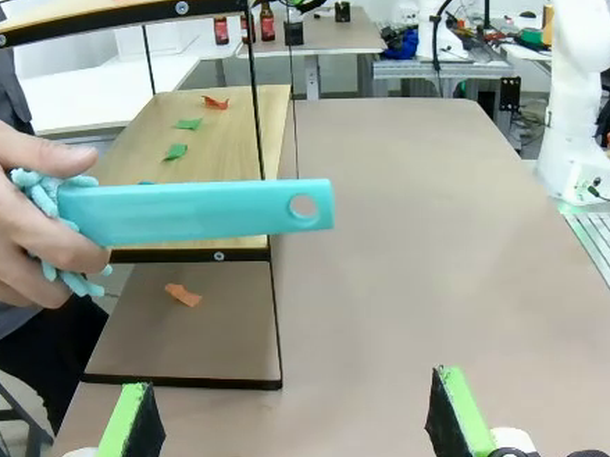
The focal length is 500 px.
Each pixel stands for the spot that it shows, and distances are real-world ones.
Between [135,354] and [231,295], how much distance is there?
132 mm

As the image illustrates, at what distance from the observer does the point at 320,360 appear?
480 mm

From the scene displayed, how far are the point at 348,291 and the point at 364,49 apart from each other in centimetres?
158.9

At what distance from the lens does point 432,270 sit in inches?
23.35

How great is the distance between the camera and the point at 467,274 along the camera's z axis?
0.581 m

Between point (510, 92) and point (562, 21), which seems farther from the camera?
point (510, 92)

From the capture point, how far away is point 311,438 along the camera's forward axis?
40.4 cm

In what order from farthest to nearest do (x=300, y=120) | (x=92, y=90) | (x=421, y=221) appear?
(x=92, y=90) > (x=300, y=120) > (x=421, y=221)

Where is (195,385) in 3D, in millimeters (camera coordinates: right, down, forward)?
(-102, 148, 452)

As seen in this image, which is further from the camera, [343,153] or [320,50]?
[320,50]

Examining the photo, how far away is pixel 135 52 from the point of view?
1.889 meters

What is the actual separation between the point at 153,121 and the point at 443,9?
165.6cm

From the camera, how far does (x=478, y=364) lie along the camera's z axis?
465mm

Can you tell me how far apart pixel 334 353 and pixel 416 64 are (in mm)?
1699

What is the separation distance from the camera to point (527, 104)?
3.661 metres

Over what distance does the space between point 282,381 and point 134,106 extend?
93.7 centimetres

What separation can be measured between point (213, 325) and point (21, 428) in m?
1.114

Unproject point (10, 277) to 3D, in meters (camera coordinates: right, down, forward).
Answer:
(-0.140, 0.023, 0.212)

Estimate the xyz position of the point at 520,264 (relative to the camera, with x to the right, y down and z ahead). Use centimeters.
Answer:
(27.0, 4.4, 59.4)

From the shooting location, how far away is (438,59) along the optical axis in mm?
1931

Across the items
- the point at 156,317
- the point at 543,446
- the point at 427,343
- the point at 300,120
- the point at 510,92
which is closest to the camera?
the point at 543,446

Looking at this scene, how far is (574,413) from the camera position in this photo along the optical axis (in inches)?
15.87

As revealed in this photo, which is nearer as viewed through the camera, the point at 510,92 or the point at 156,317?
the point at 156,317
